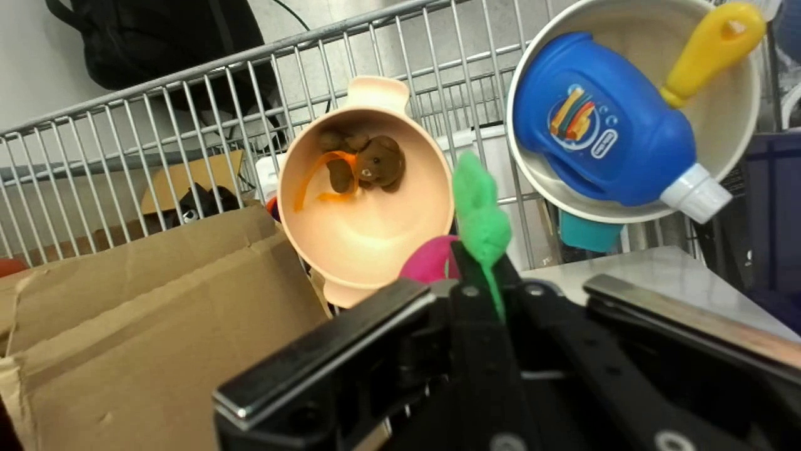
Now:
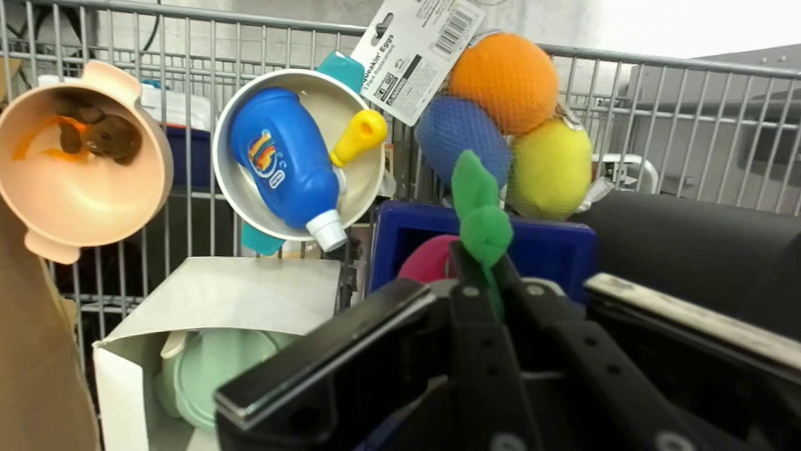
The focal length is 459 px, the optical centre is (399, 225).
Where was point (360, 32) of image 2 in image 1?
out of view
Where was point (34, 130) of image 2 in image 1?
[306, 178]
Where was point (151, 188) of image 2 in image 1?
[426, 208]
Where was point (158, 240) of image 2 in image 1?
hidden
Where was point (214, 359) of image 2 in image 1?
hidden
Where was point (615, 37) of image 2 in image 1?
out of view
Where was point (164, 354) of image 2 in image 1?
hidden
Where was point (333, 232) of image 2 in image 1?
[713, 192]
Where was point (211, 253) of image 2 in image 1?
hidden
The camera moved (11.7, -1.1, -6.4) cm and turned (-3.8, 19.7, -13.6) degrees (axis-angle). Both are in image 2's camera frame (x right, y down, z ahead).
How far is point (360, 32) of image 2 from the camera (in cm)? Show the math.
Same point in image 1: out of view, so can't triangulate
Depth ≈ 37.8 cm
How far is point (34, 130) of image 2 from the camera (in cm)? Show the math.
Same point in image 1: (306, 178)
Lens distortion: small
With the camera's turn undone = (306, 178) rotated by (3.8, -19.7, 13.6) degrees = (142, 94)
Disparity in x = 142 - 34 = 108 px
Pixels from centre = 142 - 399 = -257 px
Depth = (focal length × move right - pixels from centre × move ahead) / disparity = (459 × 11.7 - (-257) × (-6.4)) / 108 = (5370.3 - 1644.8) / 108 = 3725.5 / 108 = 34.5 cm
